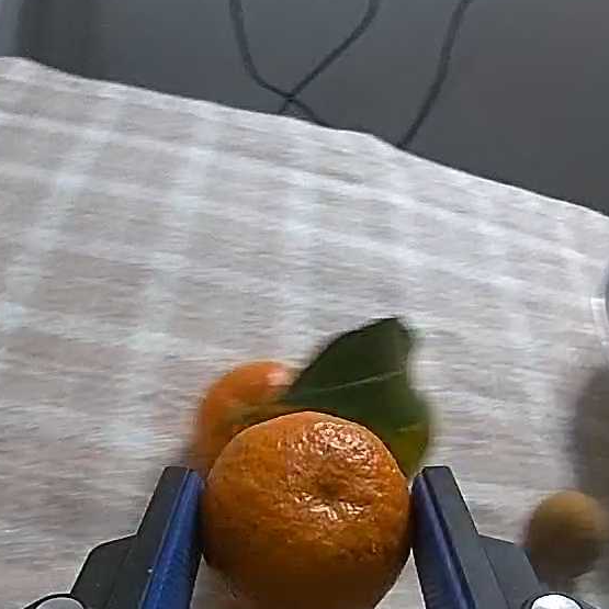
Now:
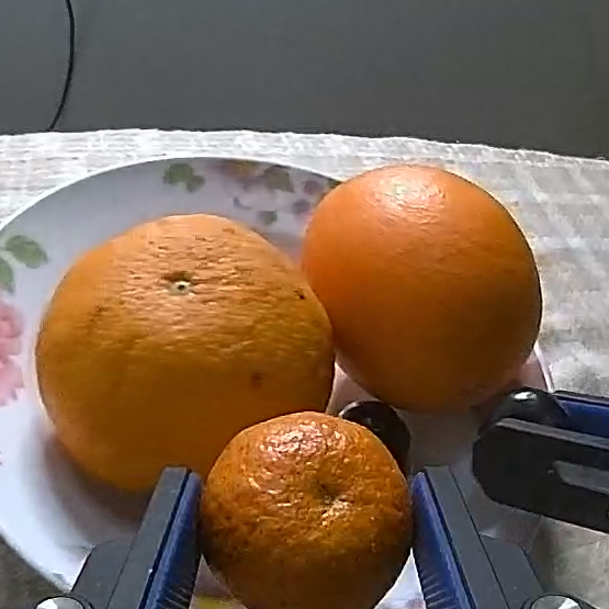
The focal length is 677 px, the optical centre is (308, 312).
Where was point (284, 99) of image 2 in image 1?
[584, 191]
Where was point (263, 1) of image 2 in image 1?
[596, 105]
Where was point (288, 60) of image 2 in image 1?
[598, 159]
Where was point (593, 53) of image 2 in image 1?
out of view
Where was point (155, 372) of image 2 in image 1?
out of view
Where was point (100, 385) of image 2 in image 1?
out of view
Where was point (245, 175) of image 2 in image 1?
out of view
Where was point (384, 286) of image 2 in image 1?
out of view
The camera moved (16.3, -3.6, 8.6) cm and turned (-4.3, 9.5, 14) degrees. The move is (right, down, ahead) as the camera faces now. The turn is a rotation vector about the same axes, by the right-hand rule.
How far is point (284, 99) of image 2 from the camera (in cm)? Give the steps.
In image 1: (584, 191)
Lens distortion: too large to triangulate
Depth by eye ≈ 63.2 cm
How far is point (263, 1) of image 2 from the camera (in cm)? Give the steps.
In image 1: (596, 105)
Lens distortion: too large to triangulate
Depth by eye ≈ 55.1 cm
